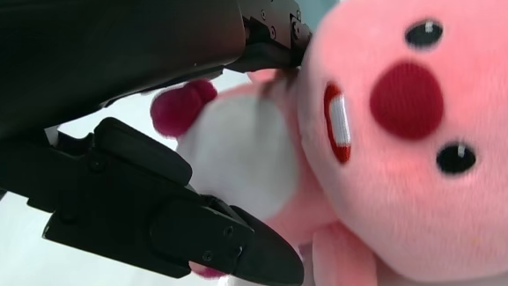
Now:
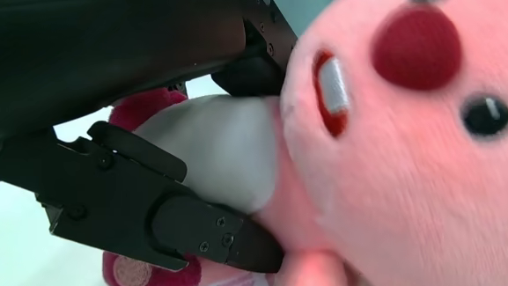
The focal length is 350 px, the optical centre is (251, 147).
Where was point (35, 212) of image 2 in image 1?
hidden
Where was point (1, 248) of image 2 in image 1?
out of view
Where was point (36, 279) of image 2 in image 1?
out of view
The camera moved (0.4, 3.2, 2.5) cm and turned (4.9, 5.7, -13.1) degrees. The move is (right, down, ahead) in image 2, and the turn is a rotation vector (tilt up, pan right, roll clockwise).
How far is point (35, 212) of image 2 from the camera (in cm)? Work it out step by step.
In image 1: hidden, so can't triangulate
Depth: about 21.6 cm
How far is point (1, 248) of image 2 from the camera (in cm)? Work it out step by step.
In image 1: out of view, so can't triangulate
Depth: about 19.3 cm
